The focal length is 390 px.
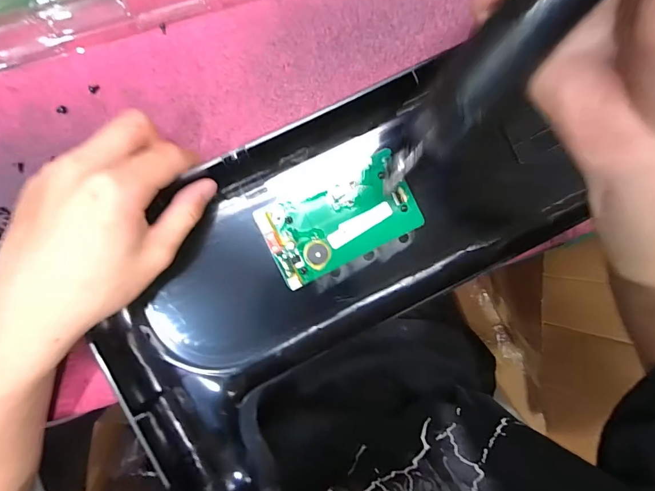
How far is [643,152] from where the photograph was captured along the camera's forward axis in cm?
15.7

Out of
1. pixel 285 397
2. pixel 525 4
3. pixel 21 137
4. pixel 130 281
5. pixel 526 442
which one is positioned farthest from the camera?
pixel 285 397

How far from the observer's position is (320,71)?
0.903ft

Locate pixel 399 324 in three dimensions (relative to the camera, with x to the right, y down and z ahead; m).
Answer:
(0.089, 0.098, 0.473)

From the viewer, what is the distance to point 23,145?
259mm

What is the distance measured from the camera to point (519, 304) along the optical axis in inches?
30.65

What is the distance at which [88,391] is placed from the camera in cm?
26.7

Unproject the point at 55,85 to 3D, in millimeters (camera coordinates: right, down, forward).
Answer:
(-182, -107, 258)

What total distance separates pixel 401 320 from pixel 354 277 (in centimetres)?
23.0

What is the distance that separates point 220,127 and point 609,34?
0.731 ft

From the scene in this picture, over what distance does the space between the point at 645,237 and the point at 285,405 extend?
0.338 m

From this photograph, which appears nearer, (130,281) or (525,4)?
(525,4)

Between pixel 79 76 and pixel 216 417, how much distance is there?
247 mm

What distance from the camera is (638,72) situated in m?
0.151

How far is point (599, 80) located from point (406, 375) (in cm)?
33.7

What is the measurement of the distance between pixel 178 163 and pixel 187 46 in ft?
0.343

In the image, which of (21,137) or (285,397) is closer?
(21,137)

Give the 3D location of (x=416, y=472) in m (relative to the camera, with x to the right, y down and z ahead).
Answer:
(0.076, 0.192, 0.327)

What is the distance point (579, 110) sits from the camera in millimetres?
170

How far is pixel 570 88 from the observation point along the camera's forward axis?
17.3 cm

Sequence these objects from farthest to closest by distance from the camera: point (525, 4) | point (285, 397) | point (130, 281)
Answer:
point (285, 397), point (130, 281), point (525, 4)

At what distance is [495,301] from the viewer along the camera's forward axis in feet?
2.873

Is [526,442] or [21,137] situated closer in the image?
[21,137]
